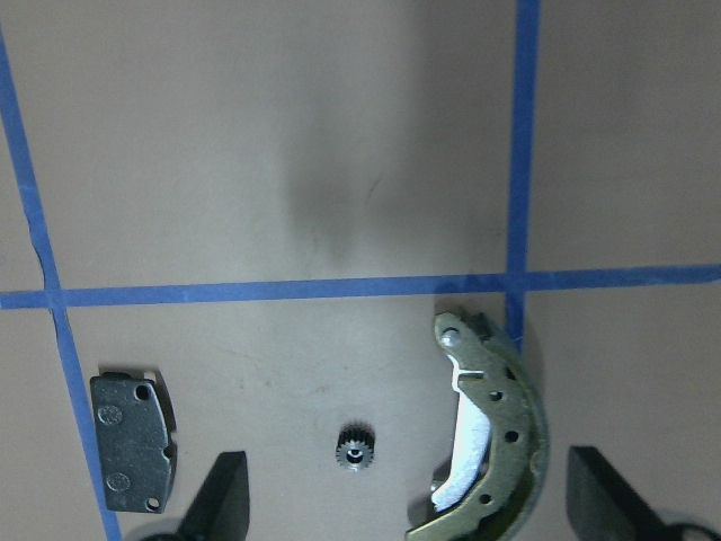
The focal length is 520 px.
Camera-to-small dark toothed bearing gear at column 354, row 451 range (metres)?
From where the picture was taken, the small dark toothed bearing gear at column 354, row 451 is about 0.291 metres away.
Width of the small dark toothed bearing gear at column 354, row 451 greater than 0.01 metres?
yes
